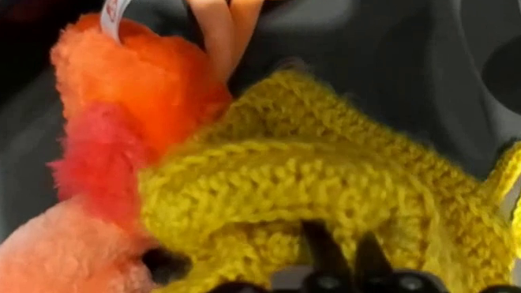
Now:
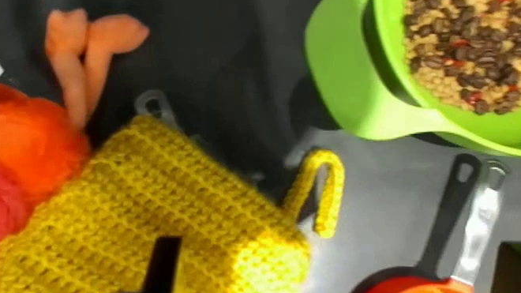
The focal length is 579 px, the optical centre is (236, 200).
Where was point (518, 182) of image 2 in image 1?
out of view
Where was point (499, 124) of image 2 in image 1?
out of view
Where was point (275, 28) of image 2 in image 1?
out of view
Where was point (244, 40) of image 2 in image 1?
out of view
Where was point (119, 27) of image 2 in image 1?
out of view
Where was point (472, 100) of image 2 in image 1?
out of view
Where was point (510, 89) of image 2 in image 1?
out of view
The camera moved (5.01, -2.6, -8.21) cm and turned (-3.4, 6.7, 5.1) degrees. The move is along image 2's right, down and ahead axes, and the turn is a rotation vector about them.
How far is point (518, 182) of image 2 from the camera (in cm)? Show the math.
Match in image 1: out of view, so can't triangulate
Estimated depth ≈ 40.9 cm
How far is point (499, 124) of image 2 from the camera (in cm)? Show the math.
Match in image 1: out of view, so can't triangulate
Estimated depth ≈ 38.4 cm
